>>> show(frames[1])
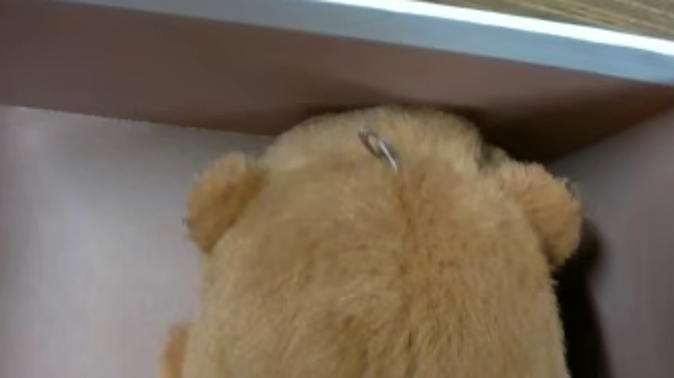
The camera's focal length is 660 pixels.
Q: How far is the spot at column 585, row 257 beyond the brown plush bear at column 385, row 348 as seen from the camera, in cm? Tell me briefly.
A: 3.7 centimetres behind.
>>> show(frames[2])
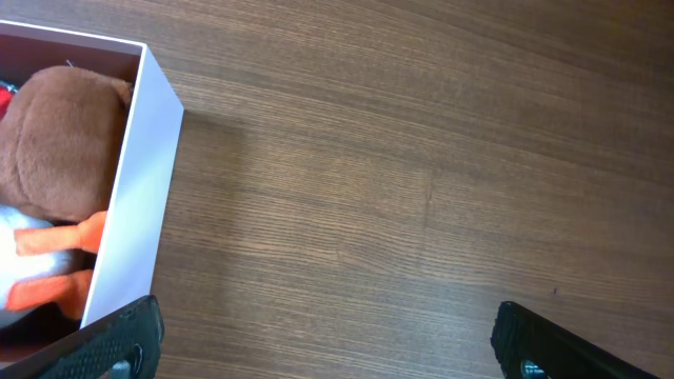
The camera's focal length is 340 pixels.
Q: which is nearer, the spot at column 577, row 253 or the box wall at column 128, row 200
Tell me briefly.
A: The box wall at column 128, row 200 is in front.
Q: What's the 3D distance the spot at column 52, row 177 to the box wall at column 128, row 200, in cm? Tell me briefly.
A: About 4.4 centimetres.
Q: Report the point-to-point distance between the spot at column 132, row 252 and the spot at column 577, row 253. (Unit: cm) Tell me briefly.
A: 38.7 centimetres
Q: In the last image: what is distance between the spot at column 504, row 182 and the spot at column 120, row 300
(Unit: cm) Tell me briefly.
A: About 33.5 centimetres apart.
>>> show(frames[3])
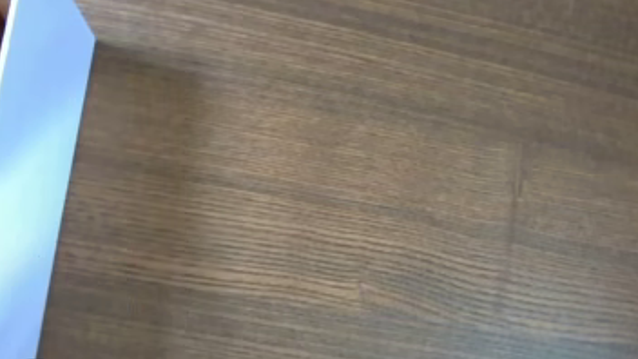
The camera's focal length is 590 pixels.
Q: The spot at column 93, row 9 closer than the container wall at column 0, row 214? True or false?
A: False.
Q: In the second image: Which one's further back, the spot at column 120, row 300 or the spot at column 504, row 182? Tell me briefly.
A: The spot at column 504, row 182 is farther.
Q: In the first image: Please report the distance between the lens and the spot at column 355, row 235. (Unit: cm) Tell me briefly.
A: It's 9.9 centimetres away.
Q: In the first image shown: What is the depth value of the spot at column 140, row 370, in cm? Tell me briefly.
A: I'd say 16.8 centimetres.
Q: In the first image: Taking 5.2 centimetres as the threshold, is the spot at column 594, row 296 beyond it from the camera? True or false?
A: True.
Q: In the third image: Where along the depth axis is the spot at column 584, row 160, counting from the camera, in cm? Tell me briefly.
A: Its depth is about 32.3 centimetres.
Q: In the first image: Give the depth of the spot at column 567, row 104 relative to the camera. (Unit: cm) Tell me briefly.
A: Estimated at 11.1 centimetres.
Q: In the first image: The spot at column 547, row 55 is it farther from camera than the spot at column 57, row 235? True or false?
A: False.
